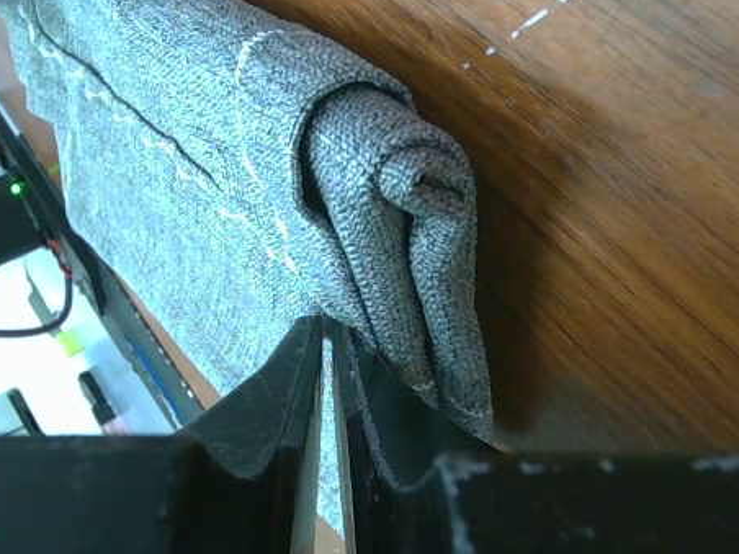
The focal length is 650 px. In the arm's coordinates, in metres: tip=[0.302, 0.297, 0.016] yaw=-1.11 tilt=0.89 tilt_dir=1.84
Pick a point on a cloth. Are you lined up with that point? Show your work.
Cloth: at (192, 200)
Where the gripper would land if lowered vertically: (361, 306)
Error right in the picture ≈ -0.064 m
Error up in the picture ≈ -0.002 m
Picture right, in the arm's axes = (cos(yaw), sin(yaw)) = (cos(-1.11), sin(-1.11)) = (0.445, -0.896)
Picture up, in the arm's axes = (-sin(yaw), cos(yaw)) = (0.896, 0.445)
Move = error right × picture right + error up × picture up = -0.064 × (0.445, -0.896) + (-0.002) × (0.896, 0.445) = (-0.030, 0.056) m
Goal = tip + move = (0.302, 0.297) + (-0.030, 0.056) = (0.272, 0.353) m
Length of the move = √((-0.030)² + 0.056²) = 0.064 m
Lined up (within 0.02 m)? 0.064 ≥ 0.02, so no
